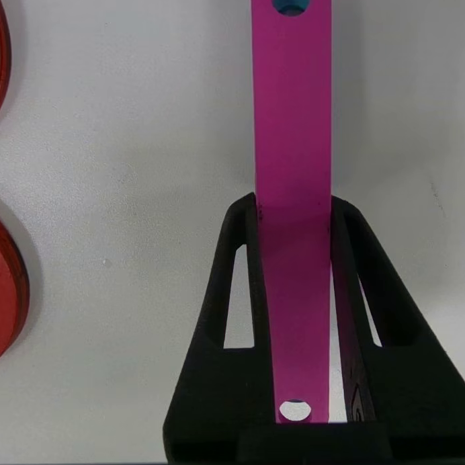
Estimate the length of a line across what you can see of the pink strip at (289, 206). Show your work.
True size: about 1.9 cm
Edge pixels: (257, 206), (331, 206)
Size in pixels = 331 - 257 = 74 px
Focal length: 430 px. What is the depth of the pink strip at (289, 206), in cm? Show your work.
Distance = focal length * true size / size in pixels = 430 * 1.9 / 74 = 11.0 cm
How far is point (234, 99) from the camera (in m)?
0.12
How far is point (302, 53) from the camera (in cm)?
10.1
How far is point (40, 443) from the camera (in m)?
0.16
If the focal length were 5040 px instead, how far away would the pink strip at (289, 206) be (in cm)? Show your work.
Distance = focal length * true size / size in pixels = 5040 * 1.9 / 74 = 129.4 cm
